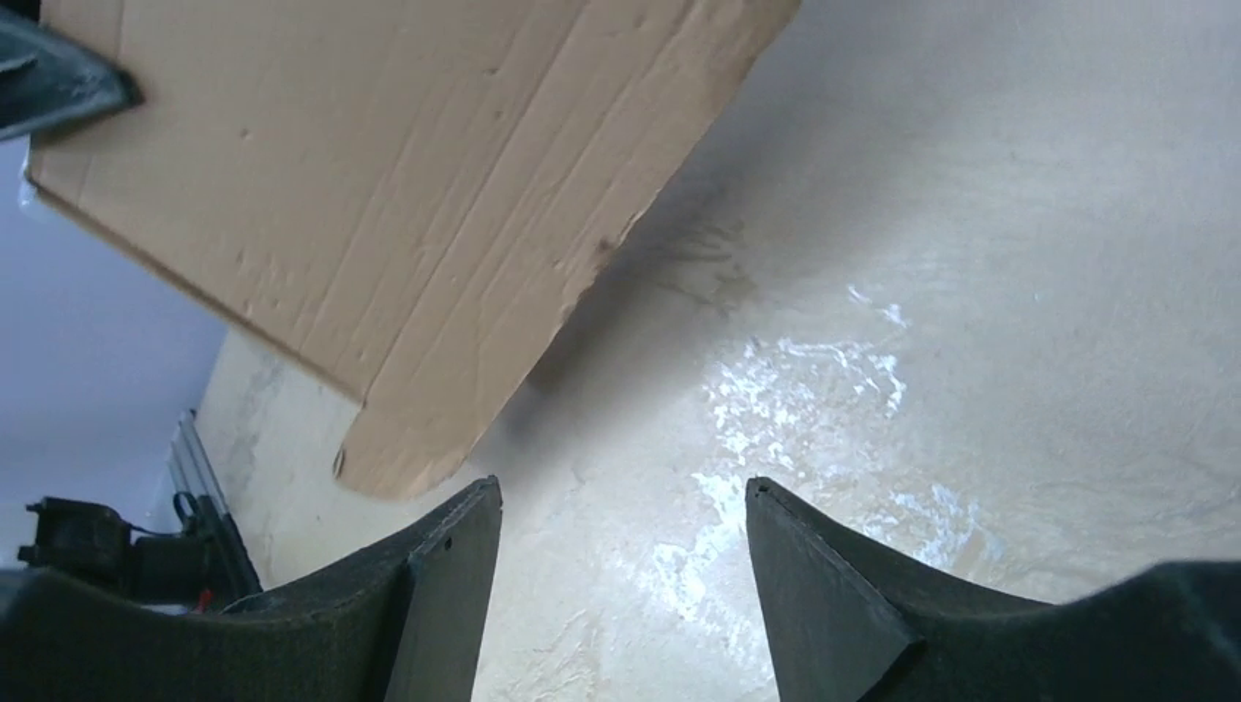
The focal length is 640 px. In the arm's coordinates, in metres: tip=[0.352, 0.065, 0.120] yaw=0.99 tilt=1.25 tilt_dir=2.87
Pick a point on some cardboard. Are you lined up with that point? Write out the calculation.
Cardboard: at (385, 167)
Going straight down, the gripper lands at: (830, 504)
Gap right in the image ≈ -0.119 m
Gap up in the image ≈ 0.131 m
Image right, in the arm's axes = (cos(yaw), sin(yaw)) = (cos(0.99), sin(0.99)) = (0.549, 0.836)
Image up, in the arm's axes = (-sin(yaw), cos(yaw)) = (-0.836, 0.549)
Move = gap right × image right + gap up × image up = -0.119 × (0.549, 0.836) + 0.131 × (-0.836, 0.549) = (-0.175, -0.028) m
Goal = tip + move = (0.352, 0.065) + (-0.175, -0.028) = (0.177, 0.037) m
Distance to move = √((-0.175)² + (-0.028)²) = 0.177 m
Lined up (within 0.02 m)? 0.177 ≥ 0.02, so no
